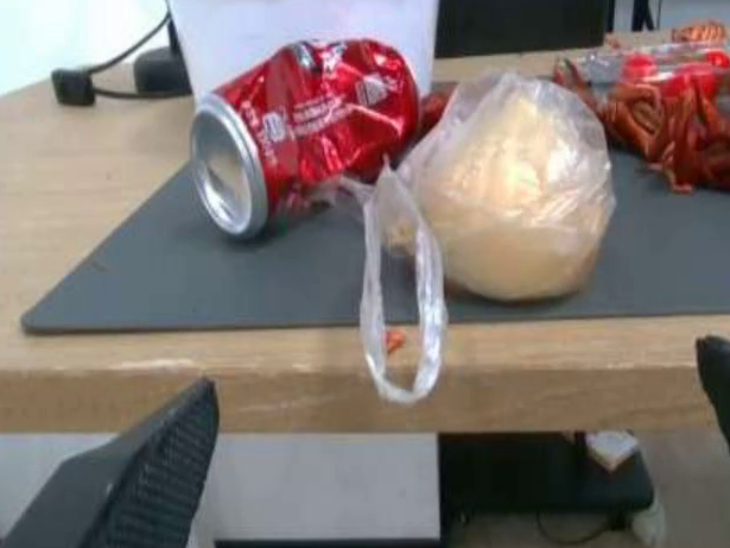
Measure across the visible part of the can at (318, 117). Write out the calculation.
Real size ≈ 14.3 cm
Edges: (194, 175), (412, 74)
Size in the image = √((412 - 194)² + (175 - 74)²) = 240 px
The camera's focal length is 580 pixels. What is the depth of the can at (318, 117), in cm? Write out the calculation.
Distance from the camera = focal length · real size / size in the image = 580 · 14.3 / 240 = 34.6 cm
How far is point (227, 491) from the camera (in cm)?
116.4
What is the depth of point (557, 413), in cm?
22.0
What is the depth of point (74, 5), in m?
0.820
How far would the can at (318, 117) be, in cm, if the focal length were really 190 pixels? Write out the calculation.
Distance from the camera = focal length · real size / size in the image = 190 · 14.3 / 240 = 11.3 cm
